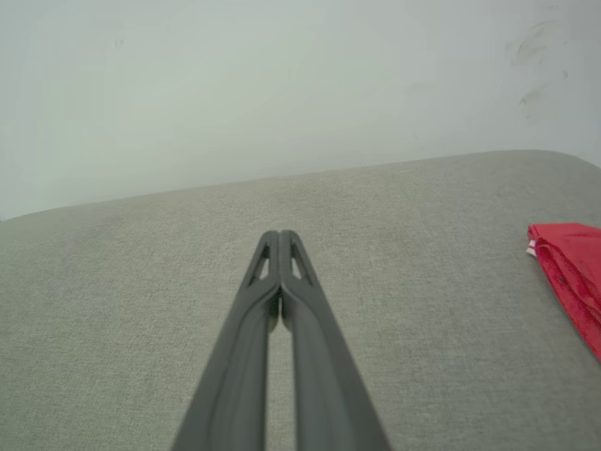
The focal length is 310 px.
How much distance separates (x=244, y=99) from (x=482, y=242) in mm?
497

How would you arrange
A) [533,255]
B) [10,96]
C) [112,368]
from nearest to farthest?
[112,368]
[533,255]
[10,96]

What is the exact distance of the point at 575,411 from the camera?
7.36 inches

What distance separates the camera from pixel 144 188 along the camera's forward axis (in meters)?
0.745

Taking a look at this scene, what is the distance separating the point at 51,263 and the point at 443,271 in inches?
18.69

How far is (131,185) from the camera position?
744mm

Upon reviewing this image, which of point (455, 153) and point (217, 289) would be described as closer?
point (217, 289)

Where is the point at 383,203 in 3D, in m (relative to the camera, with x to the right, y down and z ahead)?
(0.099, -0.026, 0.377)

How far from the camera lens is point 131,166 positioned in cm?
71.1

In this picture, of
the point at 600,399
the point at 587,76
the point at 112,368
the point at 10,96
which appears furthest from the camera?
the point at 10,96

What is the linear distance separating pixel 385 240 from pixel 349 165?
381 mm

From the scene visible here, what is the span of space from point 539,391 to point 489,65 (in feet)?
1.810

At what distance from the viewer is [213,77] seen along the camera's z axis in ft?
1.917

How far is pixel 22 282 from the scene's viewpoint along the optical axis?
356mm

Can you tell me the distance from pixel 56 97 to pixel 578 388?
0.920 meters

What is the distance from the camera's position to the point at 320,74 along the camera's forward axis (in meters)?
0.572

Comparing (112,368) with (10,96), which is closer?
(112,368)

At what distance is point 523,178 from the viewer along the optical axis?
0.389 metres

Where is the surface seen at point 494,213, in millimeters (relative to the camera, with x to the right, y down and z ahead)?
(204, -13, 335)

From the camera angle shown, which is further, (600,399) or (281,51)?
(281,51)

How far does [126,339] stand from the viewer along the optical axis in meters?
0.264

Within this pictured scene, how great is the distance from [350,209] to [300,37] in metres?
0.360

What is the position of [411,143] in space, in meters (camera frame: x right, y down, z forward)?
(0.225, -0.167, 0.637)
